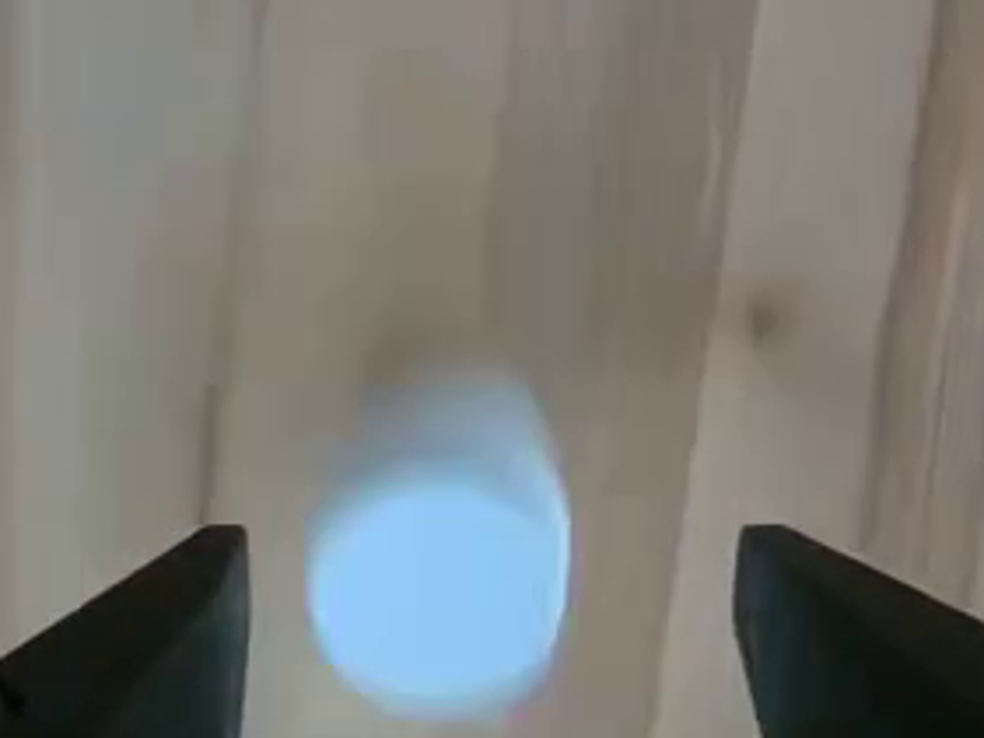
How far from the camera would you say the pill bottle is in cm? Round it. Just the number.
18

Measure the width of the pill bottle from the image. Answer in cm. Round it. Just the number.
4

